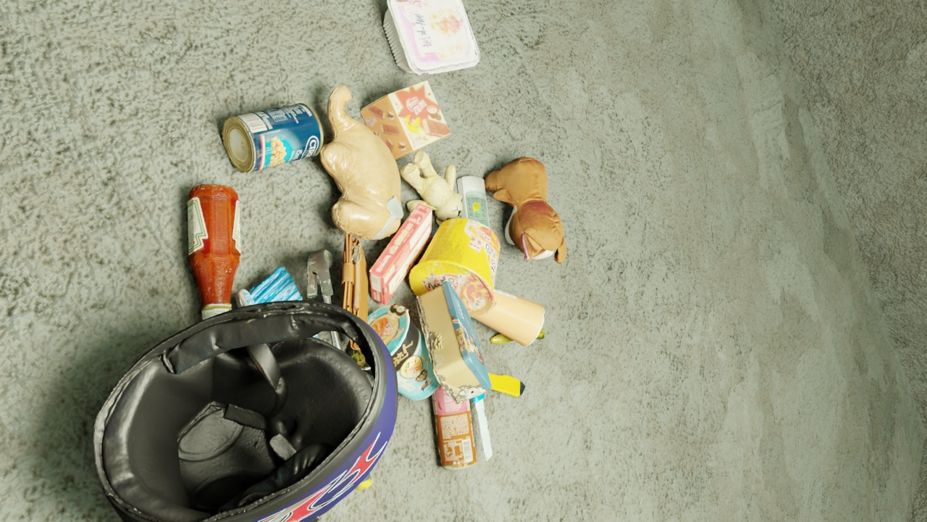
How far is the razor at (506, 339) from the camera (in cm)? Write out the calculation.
Edge pixels: (489, 339), (544, 334)
Real size across the line of sight: about 10.0 cm
Size in pixels = sqrt((544 - 489)^2 + (339 - 334)^2) = 55 px
Focal length: about 660 px
Depth = focal length * real size / size in pixels = 660 * 10.0 / 55 = 120.0 cm
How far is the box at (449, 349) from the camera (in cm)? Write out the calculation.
Edge pixels: (435, 288), (471, 399)
Real size across the line of sight: about 17.1 cm
Size in pixels = sqrt((471 - 435)^2 + (399 - 288)^2) = 117 px
Depth = focal length * real size / size in pixels = 660 * 17.1 / 117 = 96.5 cm
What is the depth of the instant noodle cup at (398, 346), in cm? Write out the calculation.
Edge pixels: (386, 306), (426, 398)
Real size across the line of sight: about 14.7 cm
Size in pixels = sqrt((426 - 386)^2 + (398 - 306)^2) = 100 px
Depth = focal length * real size / size in pixels = 660 * 14.7 / 100 = 97.0 cm
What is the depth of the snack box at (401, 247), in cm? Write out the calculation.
Edge pixels: (432, 208), (371, 298)
Real size across the line of sight: about 16.7 cm
Size in pixels = sqrt((432 - 371)^2 + (298 - 208)^2) = 109 px
Depth = focal length * real size / size in pixels = 660 * 16.7 / 109 = 101.1 cm
